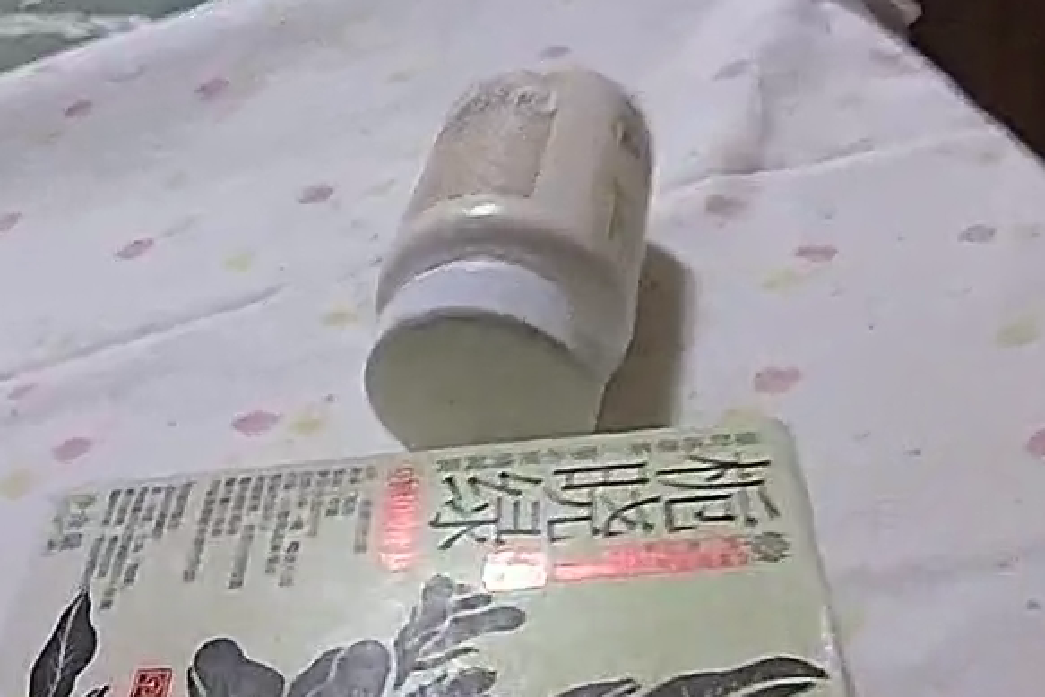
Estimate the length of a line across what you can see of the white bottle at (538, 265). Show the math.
Actual span: about 4.3 cm
Endpoints: (396, 242), (638, 282)
Span in pixels = sqrt((638 - 396)^2 + (282 - 242)^2) = 245 px
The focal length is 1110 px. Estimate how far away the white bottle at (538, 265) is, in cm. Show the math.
Depth = focal length * actual span / span in pixels = 1110 * 4.3 / 245 = 19.5 cm
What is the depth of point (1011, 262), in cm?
22.8
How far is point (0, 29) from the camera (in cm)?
103.5
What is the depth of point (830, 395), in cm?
20.7
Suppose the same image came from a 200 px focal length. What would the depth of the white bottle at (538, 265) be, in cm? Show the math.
Depth = focal length * actual span / span in pixels = 200 * 4.3 / 245 = 3.5 cm
